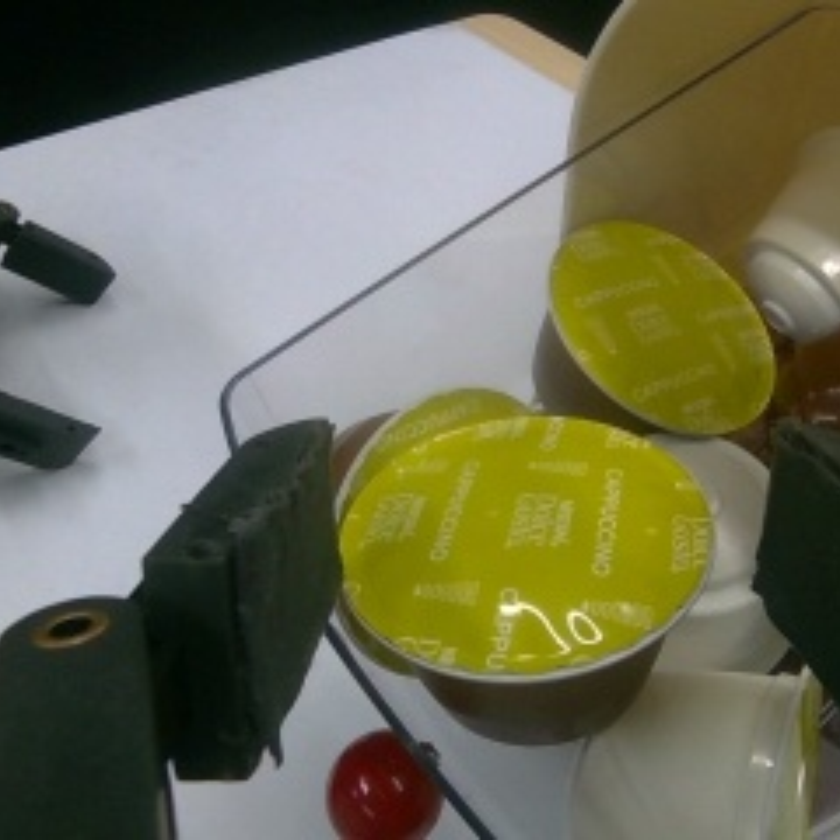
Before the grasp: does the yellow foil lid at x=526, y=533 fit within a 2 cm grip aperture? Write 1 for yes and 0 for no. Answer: 0
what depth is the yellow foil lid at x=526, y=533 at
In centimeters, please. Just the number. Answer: 10.5
